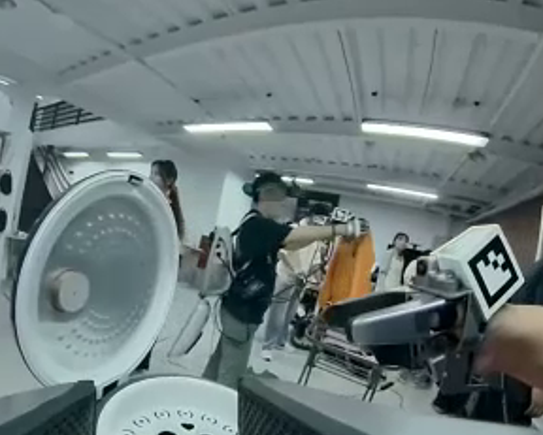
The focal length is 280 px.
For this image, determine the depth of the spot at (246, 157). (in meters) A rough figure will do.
5.2 meters.
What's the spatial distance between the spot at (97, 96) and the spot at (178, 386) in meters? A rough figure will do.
4.1 meters.
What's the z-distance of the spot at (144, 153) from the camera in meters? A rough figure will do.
4.3 meters.
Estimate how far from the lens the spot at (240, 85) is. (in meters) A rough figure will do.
3.2 meters.
